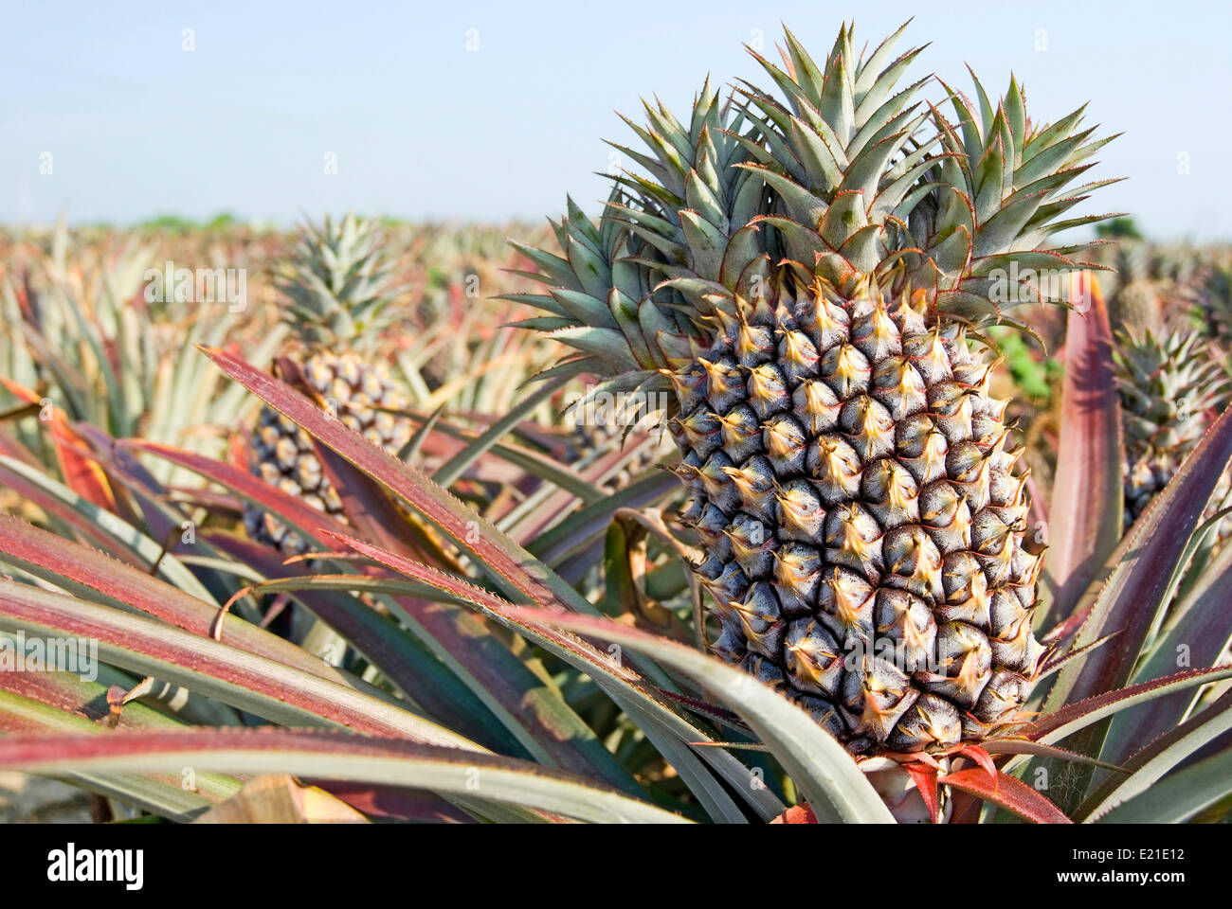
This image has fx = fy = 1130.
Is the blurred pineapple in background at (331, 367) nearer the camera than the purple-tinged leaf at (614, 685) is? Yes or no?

No

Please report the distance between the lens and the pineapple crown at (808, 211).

Roughly 44.0 cm

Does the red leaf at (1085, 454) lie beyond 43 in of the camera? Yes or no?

No

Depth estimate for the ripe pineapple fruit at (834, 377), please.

Roughly 42.3 cm

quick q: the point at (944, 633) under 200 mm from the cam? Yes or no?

No

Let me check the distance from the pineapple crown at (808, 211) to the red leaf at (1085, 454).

Roughly 27.3 cm

